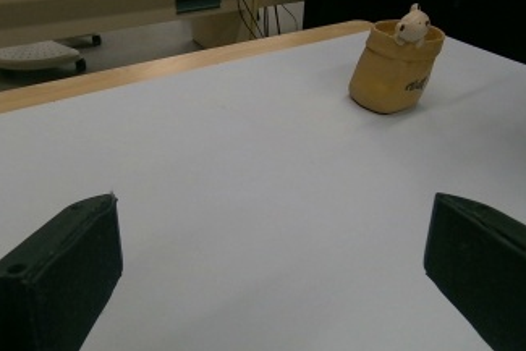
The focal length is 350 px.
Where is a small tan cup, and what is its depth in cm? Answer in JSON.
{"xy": [392, 67], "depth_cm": 34.8}
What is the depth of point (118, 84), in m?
0.444
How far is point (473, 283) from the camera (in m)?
0.079
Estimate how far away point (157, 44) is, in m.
2.047
